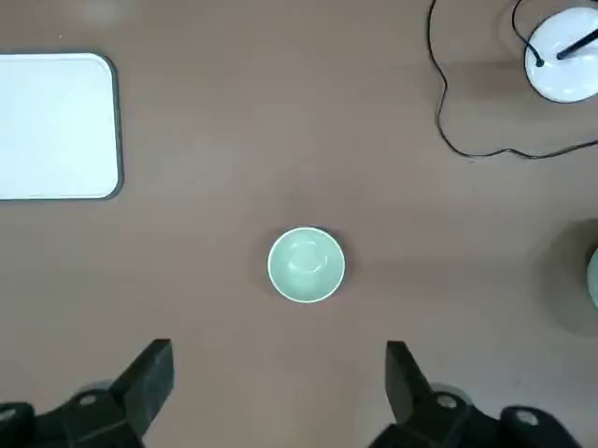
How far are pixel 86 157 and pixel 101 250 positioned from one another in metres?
0.163

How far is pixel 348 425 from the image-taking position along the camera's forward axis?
2.135 feet

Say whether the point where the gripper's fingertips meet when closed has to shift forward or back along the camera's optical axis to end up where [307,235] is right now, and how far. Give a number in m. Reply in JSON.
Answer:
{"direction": "forward", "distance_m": 0.442}

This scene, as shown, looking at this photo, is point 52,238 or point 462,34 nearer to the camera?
point 462,34

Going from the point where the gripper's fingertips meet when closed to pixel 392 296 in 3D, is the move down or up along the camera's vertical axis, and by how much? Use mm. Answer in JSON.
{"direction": "down", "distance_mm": 65}

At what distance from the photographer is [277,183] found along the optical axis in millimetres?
612

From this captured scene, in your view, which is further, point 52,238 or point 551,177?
point 52,238

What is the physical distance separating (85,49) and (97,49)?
2.1 cm

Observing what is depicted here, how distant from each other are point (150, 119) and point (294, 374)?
1.667 feet

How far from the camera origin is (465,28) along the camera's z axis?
1.874 ft

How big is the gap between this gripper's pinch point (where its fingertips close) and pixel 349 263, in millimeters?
474

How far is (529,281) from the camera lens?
60.9 centimetres

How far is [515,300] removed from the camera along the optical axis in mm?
613

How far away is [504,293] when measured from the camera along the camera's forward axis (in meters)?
0.613

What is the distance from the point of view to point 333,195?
610 millimetres

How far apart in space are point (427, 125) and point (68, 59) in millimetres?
605

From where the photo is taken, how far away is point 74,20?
59.7 cm

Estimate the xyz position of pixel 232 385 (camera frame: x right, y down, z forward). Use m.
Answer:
(-0.124, 0.284, 0.653)

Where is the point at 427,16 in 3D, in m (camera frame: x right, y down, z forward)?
(0.202, -0.339, 0.572)

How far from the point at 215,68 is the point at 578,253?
0.678m

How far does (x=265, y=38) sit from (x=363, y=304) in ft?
1.551

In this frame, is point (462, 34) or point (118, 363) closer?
point (462, 34)

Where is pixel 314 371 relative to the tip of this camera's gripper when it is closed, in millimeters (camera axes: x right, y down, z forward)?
(33, 202, 488)

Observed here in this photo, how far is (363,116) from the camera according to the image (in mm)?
593

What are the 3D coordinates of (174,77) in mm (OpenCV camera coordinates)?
(-210, -254, 600)
